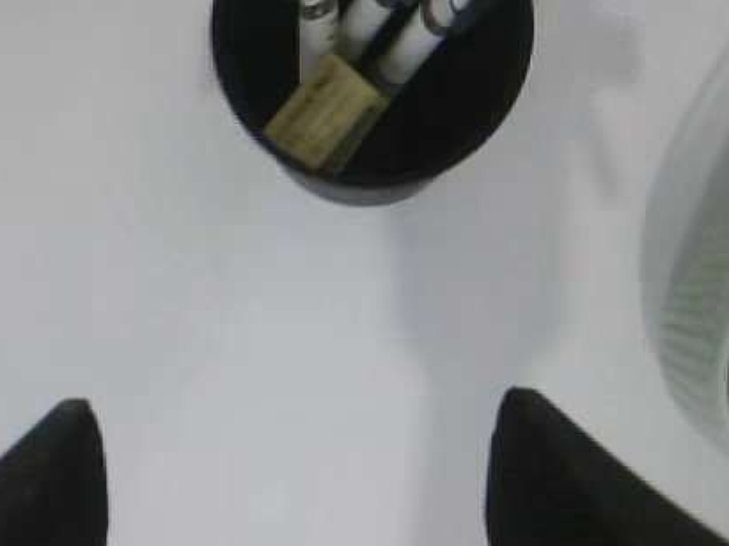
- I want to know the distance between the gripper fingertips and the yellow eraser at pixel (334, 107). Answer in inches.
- 5.8 in
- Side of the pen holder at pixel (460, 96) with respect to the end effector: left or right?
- Right
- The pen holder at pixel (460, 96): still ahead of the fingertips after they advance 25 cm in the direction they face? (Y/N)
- N
